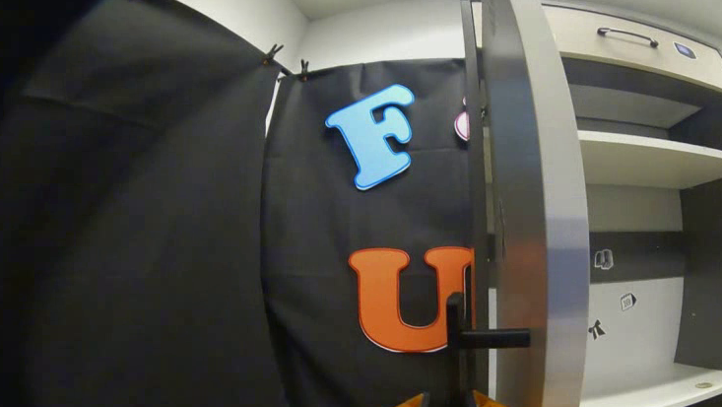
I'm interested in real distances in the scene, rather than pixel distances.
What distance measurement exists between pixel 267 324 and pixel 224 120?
608mm

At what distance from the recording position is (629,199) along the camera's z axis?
0.466m

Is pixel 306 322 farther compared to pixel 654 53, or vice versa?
pixel 306 322

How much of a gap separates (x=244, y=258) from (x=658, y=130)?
1040mm

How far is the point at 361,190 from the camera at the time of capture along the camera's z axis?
0.811m

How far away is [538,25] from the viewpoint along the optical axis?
0.112m

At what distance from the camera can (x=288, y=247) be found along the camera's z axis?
81.7 centimetres

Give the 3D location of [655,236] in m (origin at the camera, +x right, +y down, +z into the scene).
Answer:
(0.584, 0.046, 0.429)

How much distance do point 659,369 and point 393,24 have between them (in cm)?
176.1

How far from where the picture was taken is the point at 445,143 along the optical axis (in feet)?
2.594

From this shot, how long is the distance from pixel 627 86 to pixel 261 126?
2.870 ft

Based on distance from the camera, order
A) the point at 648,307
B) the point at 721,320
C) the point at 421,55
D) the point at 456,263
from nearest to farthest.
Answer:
the point at 721,320, the point at 648,307, the point at 456,263, the point at 421,55

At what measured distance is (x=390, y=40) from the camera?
1.281 meters

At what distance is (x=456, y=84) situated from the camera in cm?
83.7

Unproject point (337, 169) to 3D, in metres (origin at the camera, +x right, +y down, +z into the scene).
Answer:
(-0.066, -0.105, 0.841)

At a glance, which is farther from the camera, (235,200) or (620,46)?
(235,200)

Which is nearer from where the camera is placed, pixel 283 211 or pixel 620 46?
pixel 620 46

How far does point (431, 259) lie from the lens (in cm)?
73.1

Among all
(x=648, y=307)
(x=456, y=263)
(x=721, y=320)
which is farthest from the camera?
(x=456, y=263)

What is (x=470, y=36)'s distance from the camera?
343 mm

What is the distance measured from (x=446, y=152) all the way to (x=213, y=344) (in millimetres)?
778

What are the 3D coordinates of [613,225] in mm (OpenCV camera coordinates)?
(485, 28, 472)

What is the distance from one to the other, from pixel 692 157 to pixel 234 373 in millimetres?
1006
